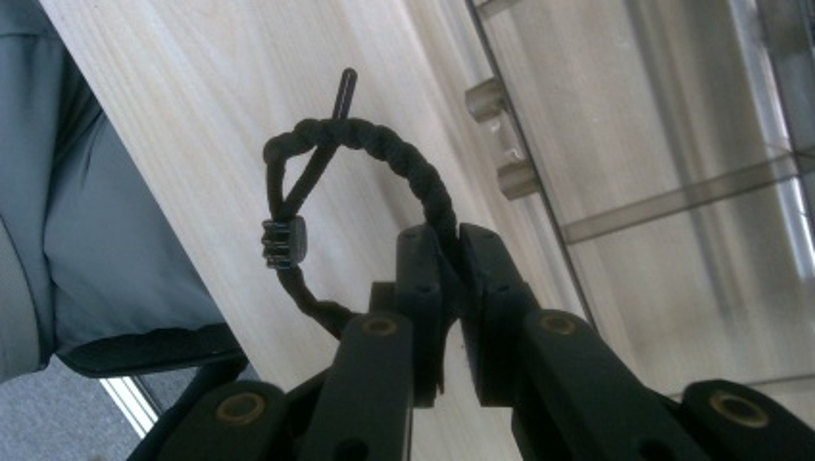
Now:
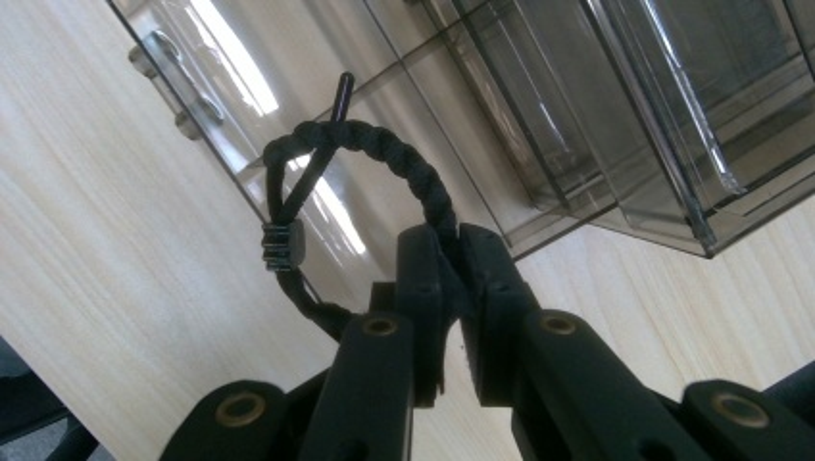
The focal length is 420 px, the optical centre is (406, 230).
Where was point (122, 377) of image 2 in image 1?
hidden
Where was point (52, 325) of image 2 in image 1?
[276, 328]
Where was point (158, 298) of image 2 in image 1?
hidden
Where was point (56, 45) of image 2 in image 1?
[340, 47]
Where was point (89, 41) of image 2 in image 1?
[375, 47]
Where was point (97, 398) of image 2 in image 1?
hidden
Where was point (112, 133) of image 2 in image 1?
hidden
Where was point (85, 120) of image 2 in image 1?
hidden
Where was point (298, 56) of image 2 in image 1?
[607, 97]
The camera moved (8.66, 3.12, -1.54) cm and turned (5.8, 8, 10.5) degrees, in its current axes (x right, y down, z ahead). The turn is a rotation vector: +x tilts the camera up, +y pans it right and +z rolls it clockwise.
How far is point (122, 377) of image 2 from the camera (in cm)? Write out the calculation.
Same point in image 1: hidden, so can't triangulate
Depth: about 19.0 cm
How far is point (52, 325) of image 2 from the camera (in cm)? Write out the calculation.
Same point in image 1: (276, 328)
Lens distortion: small
With the camera's turn undone = (276, 328) rotated by (-5.8, -8, -10.5) degrees = (229, 411)
Parallax in x = 229 - 52 = 177 px
Pixels from centre = 229 - 406 = -177 px
Depth = (focal length * move right - pixels from centre * move ahead) / parallax = (420 * 8.66 - (-177) * (-1.54)) / 177 = (3637.2 - 272.58) / 177 = 3364.62 / 177 = 19.0 cm
